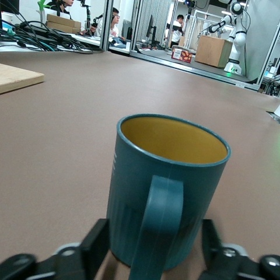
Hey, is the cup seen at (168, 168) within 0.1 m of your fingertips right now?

yes

